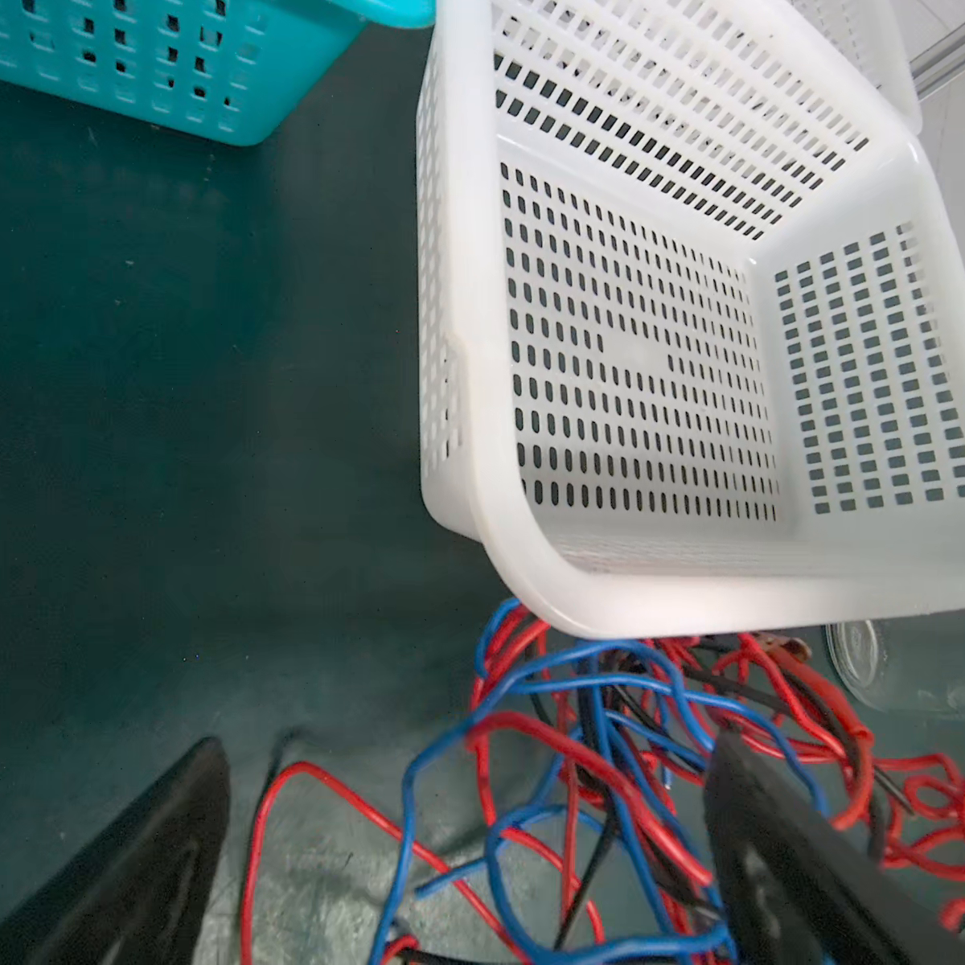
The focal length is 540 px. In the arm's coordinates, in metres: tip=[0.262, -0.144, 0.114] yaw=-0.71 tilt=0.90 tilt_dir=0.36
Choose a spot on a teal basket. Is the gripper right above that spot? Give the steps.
Teal basket: pixel (208, 68)
Where the gripper would land: (293, 714)
Error right in the picture ≈ -0.054 m
Error up in the picture ≈ 0.181 m
Picture right, in the arm's axes = (cos(yaw), sin(yaw)) = (cos(-0.71), sin(-0.71)) = (0.758, -0.652)
Picture up, in the arm's axes = (-sin(yaw), cos(yaw)) = (0.652, 0.758)
Move = error right × picture right + error up × picture up = -0.054 × (0.758, -0.652) + 0.181 × (0.652, 0.758) = (0.077, 0.172) m
New position = tip + move = (0.262, -0.144) + (0.077, 0.172) = (0.339, 0.028) m
Distance to move = √(0.077² + 0.172²) = 0.188 m
Lined up (within 0.02 m)? 0.188 ≥ 0.02, so no
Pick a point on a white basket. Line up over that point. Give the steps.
White basket: pixel (685, 229)
Where the gripper would land: (293, 714)
Error right in the picture ≈ 0.231 m
Error up in the picture ≈ 0.264 m
Picture right, in the arm's axes = (cos(yaw), sin(yaw)) = (cos(-0.71), sin(-0.71)) = (0.758, -0.652)
Picture up, in the arm's axes = (-sin(yaw), cos(yaw)) = (0.652, 0.758)
Move = error right × picture right + error up × picture up = 0.231 × (0.758, -0.652) + 0.264 × (0.652, 0.758) = (0.347, 0.049) m
New position = tip + move = (0.262, -0.144) + (0.347, 0.049) = (0.609, -0.095) m
Distance to move = √(0.347² + 0.049²) = 0.350 m
Already lined up (within 0.02 m)? 0.350 ≥ 0.02, so no
